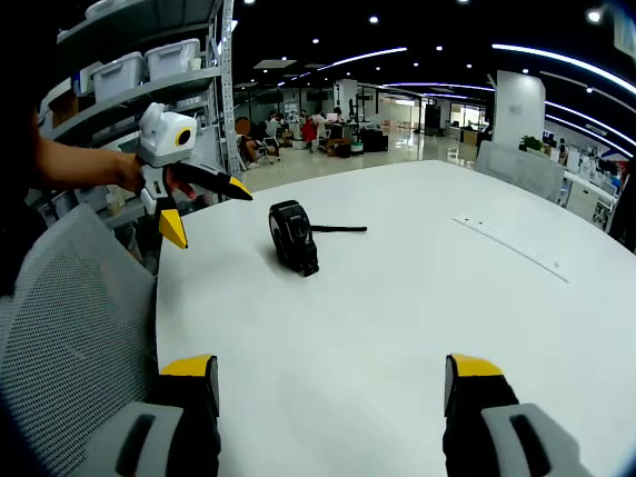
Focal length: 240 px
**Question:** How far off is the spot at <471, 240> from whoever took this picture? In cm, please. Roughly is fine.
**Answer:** Looks like 38 cm.

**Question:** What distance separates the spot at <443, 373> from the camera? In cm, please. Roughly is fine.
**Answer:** Estimated at 18 cm.

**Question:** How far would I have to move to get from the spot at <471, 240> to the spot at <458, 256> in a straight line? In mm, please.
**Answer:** About 75 mm.

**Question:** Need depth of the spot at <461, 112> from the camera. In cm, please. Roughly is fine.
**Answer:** 478 cm, roughly.

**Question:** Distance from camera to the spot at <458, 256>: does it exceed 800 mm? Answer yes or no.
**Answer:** No.

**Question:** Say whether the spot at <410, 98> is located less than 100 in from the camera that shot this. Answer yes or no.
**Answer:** No.

